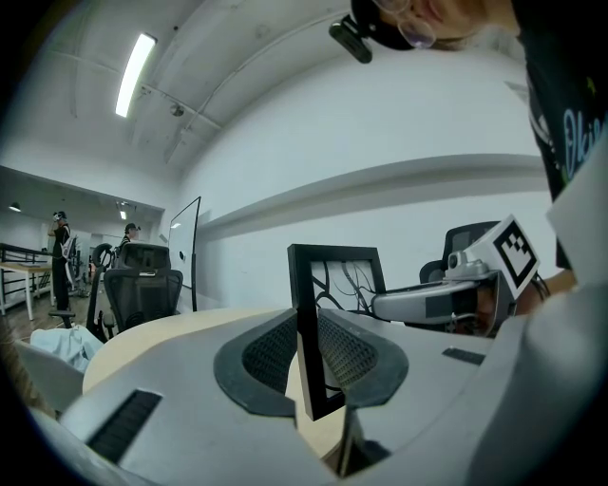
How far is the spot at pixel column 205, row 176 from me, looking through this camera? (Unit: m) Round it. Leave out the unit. 1.6
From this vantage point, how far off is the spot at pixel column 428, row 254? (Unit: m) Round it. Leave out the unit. 0.6
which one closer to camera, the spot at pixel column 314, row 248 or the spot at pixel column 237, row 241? spot at pixel column 314, row 248
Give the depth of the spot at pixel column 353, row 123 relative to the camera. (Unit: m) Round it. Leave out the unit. 0.7
